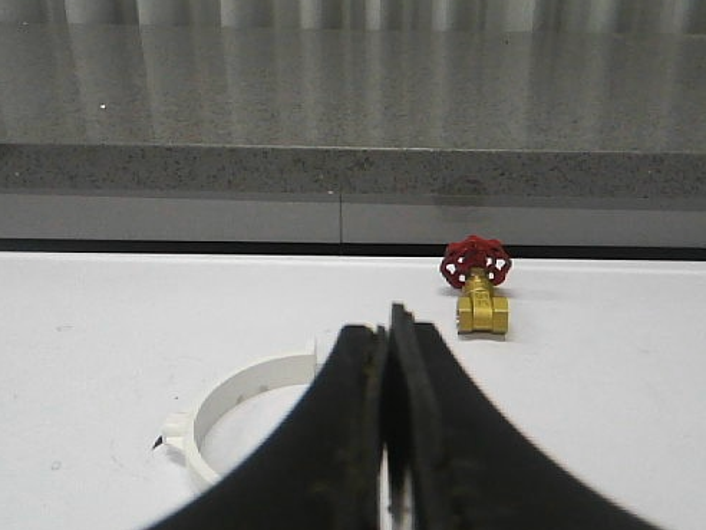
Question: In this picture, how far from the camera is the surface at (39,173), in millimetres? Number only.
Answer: 583

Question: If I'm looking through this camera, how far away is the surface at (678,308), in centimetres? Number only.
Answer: 51.2

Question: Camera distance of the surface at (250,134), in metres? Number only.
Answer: 0.585

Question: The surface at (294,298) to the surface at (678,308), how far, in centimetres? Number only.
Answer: 28.3

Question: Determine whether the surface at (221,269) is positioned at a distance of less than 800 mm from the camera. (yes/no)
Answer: Yes.

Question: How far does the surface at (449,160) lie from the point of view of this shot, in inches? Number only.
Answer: 21.6

